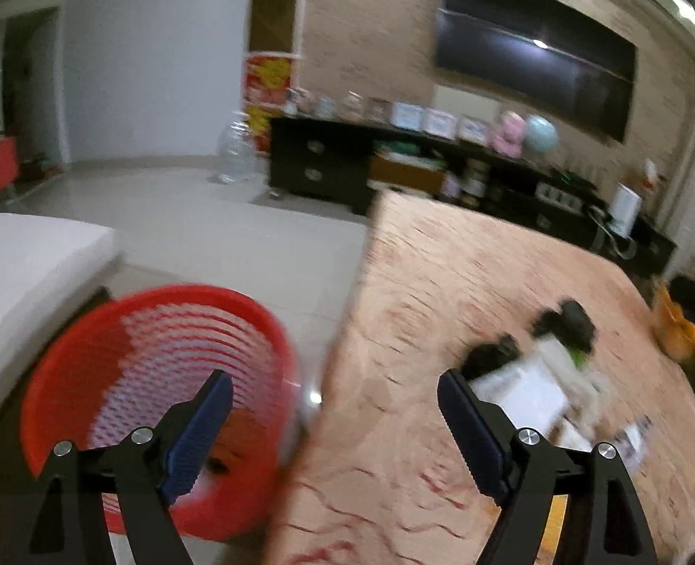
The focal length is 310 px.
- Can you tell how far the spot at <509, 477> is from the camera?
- Roughly 2.2 in
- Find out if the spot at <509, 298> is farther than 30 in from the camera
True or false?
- False
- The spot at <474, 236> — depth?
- Roughly 21.0 in
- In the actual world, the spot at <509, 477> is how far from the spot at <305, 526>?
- Roughly 6.4 in
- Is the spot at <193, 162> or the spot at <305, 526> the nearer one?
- The spot at <305, 526>
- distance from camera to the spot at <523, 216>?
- Roughly 48.2 in
